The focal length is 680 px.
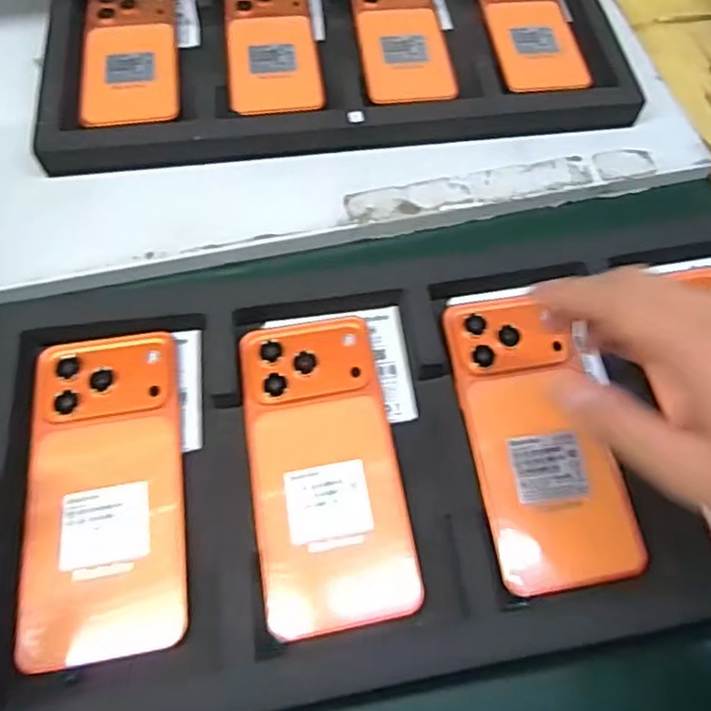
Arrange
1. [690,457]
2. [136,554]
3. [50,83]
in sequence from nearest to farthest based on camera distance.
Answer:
[690,457] → [136,554] → [50,83]

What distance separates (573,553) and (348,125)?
0.338 metres

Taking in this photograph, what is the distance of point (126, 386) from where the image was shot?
392mm

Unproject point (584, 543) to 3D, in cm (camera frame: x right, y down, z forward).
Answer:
(12.1, 9.5, 36.7)

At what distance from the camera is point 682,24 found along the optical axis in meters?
0.622

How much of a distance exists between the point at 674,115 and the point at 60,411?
0.525 metres

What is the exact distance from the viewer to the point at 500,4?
0.583m

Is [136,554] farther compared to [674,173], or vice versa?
[674,173]

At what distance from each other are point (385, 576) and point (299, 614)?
0.045m

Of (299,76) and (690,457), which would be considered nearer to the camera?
(690,457)

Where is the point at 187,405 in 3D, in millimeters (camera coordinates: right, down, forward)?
(-94, 25, 399)

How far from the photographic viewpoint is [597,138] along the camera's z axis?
0.546 metres

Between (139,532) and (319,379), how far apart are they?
12.0 centimetres

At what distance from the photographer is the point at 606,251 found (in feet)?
1.548

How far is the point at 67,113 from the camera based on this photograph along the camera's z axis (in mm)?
517

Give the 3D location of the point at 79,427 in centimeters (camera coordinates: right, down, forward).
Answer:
(-14.8, 3.5, 38.5)

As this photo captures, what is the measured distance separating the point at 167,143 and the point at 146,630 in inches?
12.93

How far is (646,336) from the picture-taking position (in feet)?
0.922

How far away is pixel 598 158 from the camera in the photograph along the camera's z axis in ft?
1.773

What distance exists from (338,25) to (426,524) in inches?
17.04

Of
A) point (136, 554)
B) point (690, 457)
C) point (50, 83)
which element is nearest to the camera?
point (690, 457)

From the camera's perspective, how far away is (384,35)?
0.564 metres

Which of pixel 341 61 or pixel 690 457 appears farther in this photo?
pixel 341 61
